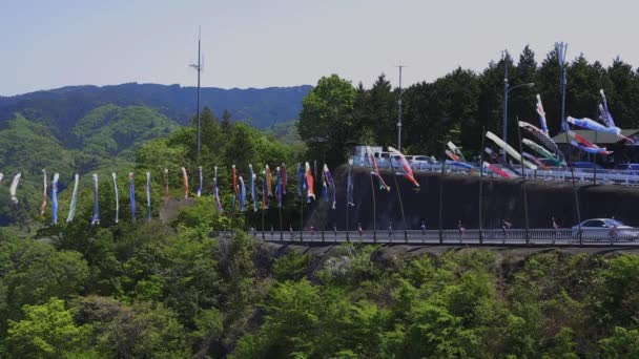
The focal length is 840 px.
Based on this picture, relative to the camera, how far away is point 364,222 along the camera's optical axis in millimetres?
62031

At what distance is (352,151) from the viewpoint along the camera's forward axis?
77188 mm

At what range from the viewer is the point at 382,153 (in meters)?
69.3

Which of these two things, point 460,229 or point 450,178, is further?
point 450,178

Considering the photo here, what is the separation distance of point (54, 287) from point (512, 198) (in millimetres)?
28886

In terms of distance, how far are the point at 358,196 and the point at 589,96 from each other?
66.4ft

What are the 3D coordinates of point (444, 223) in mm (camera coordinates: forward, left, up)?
(53375, -7897, -2766)

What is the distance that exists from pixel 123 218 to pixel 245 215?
10407 millimetres

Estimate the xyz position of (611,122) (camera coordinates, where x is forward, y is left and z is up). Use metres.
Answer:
(49.44, -17.13, 3.36)

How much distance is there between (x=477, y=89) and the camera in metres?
75.4

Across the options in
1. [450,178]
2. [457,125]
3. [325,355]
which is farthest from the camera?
[457,125]

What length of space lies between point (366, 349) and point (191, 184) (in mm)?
45096

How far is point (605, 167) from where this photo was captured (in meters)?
59.0

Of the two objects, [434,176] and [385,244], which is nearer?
[385,244]

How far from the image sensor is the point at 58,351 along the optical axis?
1795 inches

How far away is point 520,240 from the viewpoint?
3775 centimetres

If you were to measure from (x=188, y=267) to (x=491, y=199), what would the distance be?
18919mm

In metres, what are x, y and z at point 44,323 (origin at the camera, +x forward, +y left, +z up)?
(46.03, 15.03, -7.90)

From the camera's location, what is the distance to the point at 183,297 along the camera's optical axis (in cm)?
5044

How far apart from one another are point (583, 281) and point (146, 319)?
25.1 meters

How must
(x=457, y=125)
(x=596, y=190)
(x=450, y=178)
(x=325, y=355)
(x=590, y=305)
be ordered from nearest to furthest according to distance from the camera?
(x=590, y=305), (x=325, y=355), (x=596, y=190), (x=450, y=178), (x=457, y=125)

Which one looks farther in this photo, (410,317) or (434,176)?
(434,176)

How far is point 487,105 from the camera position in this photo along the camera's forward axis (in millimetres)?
72938
